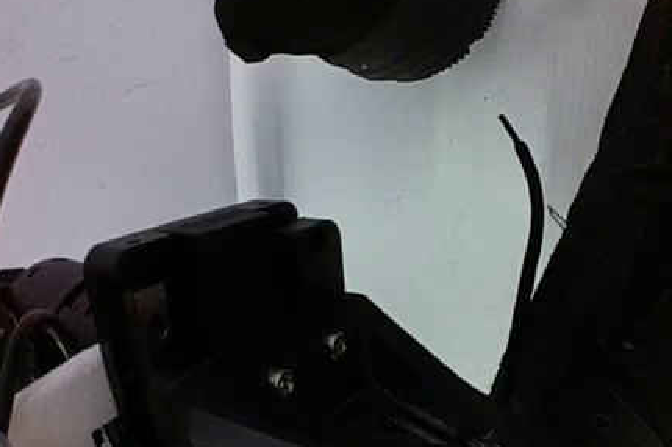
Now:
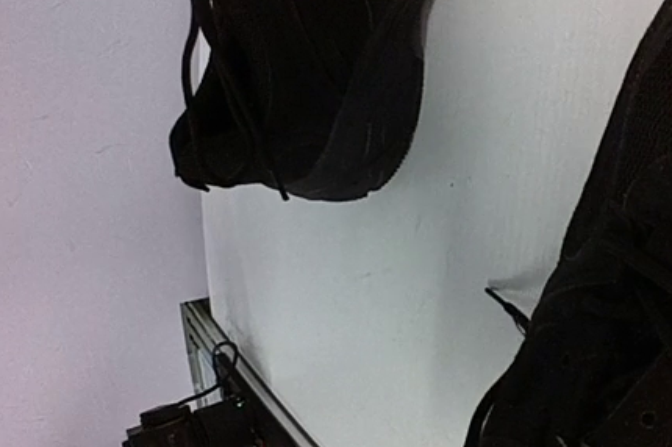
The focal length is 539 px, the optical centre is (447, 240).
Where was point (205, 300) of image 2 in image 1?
hidden
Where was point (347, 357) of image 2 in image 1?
[378, 285]
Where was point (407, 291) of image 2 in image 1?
[439, 212]
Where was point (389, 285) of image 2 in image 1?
[421, 207]
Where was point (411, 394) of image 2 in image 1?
[443, 322]
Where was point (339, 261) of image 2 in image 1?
[371, 186]
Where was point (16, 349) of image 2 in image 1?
hidden
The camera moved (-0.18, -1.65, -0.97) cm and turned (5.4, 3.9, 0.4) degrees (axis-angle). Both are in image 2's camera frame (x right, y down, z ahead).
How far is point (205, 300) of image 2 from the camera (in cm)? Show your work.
Match in image 1: hidden, so can't triangulate
Depth ≈ 66.1 cm
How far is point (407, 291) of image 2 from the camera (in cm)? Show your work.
Match in image 1: (439, 212)
Lens distortion: small
Without the rotation = (439, 212) rotated by (-5.4, -3.9, -0.4) degrees = (402, 263)
Shift in y = 263 − 291 = -28 px
Pixels from centre = 263 − 240 = 23 px
Depth = (focal length × move down − pixels from centre × move ahead) ÷ shift = (539 × (-1.65) − 23 × (-0.97)) ÷ (-28) = (-889.35 − (-22.31)) ÷ (-28) = -867.04 ÷ (-28) = 31.0 cm
